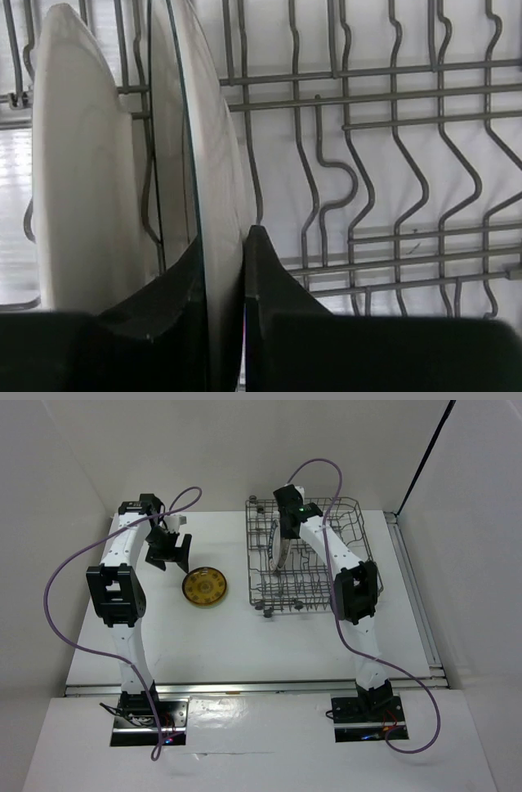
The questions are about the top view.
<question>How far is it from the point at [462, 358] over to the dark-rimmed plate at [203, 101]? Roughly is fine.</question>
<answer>9 cm</answer>
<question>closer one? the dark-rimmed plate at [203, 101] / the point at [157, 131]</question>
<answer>The dark-rimmed plate at [203, 101]</answer>
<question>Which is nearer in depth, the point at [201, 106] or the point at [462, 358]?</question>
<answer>The point at [462, 358]</answer>
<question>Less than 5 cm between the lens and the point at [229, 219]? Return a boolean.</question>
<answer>False</answer>
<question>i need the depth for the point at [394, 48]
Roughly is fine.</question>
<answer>26 cm</answer>
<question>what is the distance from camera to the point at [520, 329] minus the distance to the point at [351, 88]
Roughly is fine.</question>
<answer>4 cm</answer>
